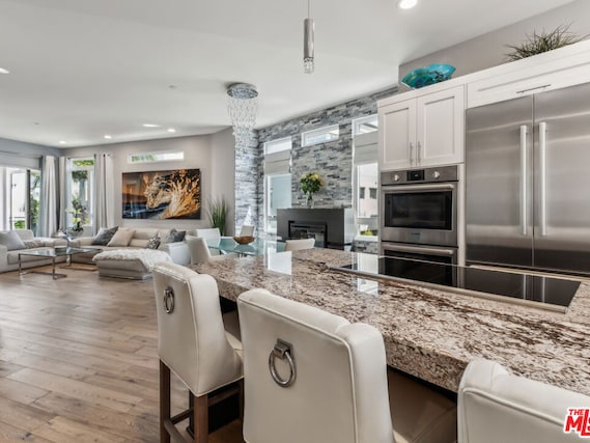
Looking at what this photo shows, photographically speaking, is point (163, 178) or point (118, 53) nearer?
point (118, 53)

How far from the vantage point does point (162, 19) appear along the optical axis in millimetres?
2523

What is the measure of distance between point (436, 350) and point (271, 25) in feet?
8.71

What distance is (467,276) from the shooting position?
1.45 m

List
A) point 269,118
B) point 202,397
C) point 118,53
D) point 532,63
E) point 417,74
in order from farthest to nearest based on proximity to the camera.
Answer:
point 269,118 → point 118,53 → point 417,74 → point 532,63 → point 202,397

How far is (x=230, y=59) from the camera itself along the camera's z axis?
3598 millimetres

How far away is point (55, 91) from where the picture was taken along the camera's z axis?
14.8 feet

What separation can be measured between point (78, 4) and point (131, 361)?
105 inches

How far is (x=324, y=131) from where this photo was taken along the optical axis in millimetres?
5708

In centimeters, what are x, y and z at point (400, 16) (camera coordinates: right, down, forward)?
(79, -155, 253)

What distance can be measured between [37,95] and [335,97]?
433 centimetres

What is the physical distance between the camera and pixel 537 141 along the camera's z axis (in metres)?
2.22

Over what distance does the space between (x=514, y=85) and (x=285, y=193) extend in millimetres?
4541

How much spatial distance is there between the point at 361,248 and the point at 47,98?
521 centimetres

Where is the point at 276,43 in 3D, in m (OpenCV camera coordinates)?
(-0.17, -1.55, 2.88)

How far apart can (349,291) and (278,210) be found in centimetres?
494

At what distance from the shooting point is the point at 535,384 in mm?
418

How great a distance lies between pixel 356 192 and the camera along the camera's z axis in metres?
5.24

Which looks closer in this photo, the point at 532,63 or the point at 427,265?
the point at 427,265

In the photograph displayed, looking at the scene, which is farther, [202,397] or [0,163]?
[0,163]

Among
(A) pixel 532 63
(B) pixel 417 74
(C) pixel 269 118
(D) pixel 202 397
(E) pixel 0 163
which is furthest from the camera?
(E) pixel 0 163

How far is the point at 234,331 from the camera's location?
1.45 meters

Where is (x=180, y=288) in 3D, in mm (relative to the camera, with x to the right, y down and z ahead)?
(-383, 226, 1093)
